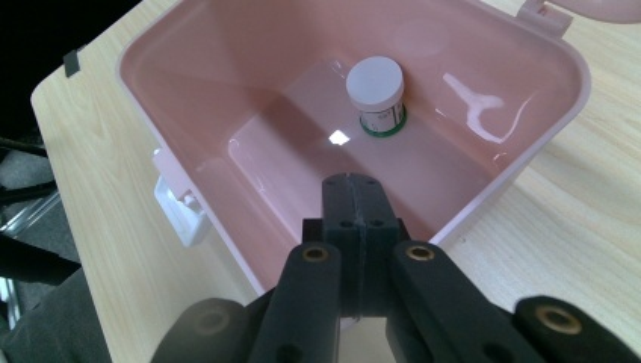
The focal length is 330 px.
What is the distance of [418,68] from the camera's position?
243mm

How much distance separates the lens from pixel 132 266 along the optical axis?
0.300 m

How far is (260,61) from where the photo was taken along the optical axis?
28.4 cm

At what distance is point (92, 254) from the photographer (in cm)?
31.8

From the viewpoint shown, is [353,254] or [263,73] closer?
[353,254]

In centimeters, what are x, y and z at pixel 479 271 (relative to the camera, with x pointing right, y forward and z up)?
(10.9, 22.4, -6.2)

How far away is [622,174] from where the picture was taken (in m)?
0.221

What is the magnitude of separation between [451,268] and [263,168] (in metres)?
0.243

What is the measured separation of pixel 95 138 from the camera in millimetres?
379

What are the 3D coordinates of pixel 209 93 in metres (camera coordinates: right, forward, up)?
(-0.092, 0.273, 0.073)

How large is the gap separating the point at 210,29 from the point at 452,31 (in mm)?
168

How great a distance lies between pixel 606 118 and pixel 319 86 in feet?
0.738

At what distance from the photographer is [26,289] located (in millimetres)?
1081

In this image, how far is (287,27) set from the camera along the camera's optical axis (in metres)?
0.280

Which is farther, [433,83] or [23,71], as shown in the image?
[23,71]

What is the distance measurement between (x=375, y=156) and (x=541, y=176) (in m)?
0.120

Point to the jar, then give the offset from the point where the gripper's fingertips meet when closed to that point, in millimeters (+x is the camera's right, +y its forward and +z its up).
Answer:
[375, 94], offset (30, 120, 68)
